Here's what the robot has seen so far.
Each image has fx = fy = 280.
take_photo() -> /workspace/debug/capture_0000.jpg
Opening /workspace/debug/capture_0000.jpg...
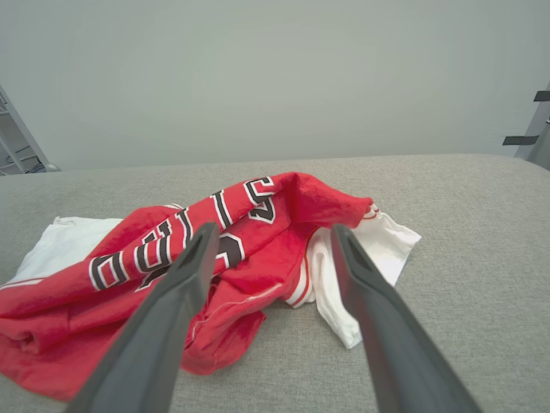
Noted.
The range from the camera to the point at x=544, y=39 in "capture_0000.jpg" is 47 centimetres.
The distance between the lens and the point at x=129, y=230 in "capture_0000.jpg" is 24 centimetres.
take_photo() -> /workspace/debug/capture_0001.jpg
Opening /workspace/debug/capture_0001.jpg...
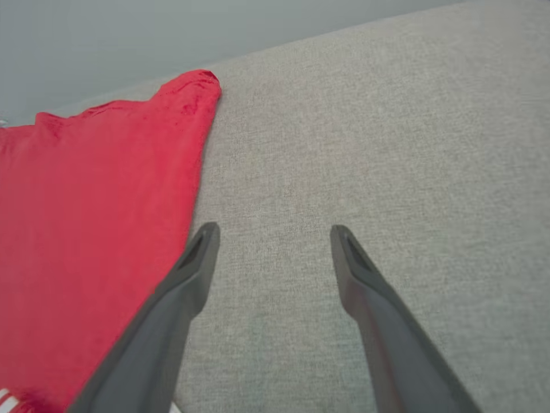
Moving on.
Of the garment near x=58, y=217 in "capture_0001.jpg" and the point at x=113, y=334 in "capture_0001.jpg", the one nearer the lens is the point at x=113, y=334 in "capture_0001.jpg".
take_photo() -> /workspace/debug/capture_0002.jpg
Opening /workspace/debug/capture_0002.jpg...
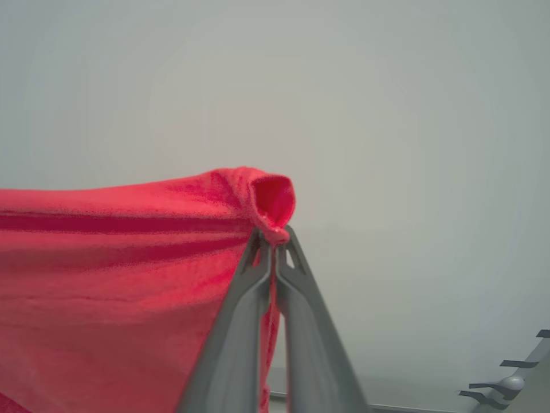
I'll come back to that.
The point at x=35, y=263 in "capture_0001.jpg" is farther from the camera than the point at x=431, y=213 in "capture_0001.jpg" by 4 centimetres.
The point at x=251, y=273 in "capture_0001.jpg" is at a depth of 18 centimetres.
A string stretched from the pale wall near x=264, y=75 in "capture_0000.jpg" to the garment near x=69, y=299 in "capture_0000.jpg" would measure 50 centimetres.
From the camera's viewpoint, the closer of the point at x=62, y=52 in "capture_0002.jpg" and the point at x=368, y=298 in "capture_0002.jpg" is the point at x=62, y=52 in "capture_0002.jpg".
